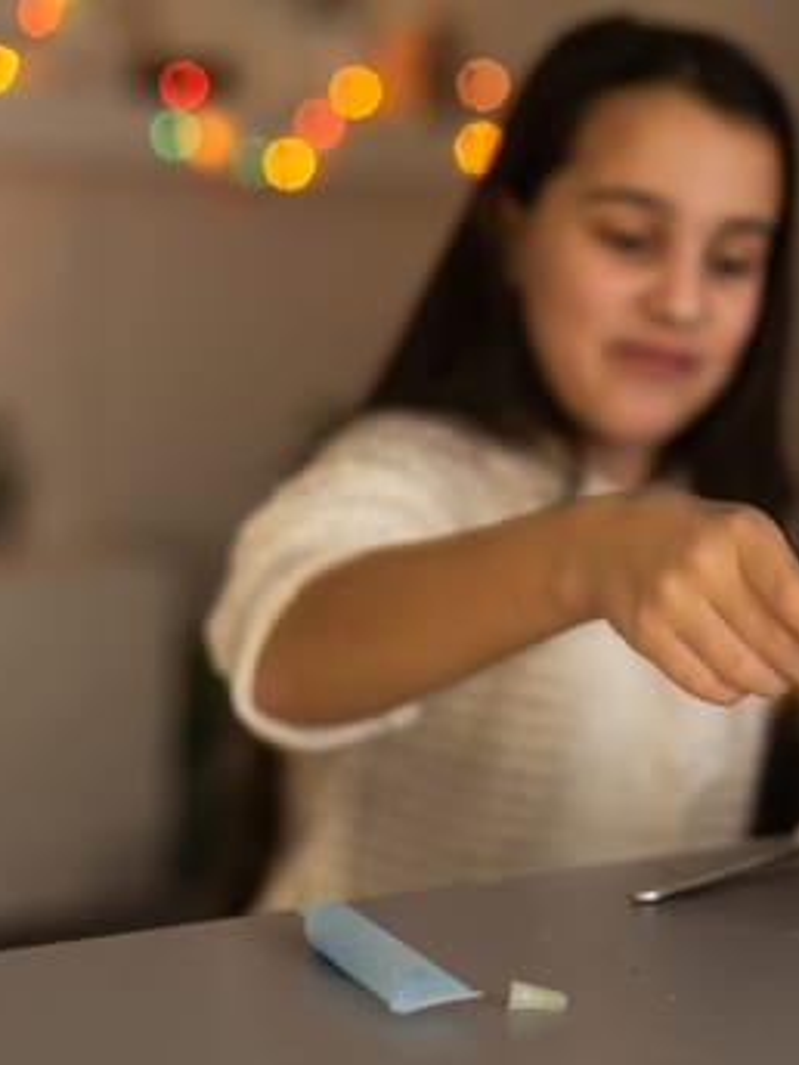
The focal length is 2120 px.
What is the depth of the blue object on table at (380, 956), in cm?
80.7
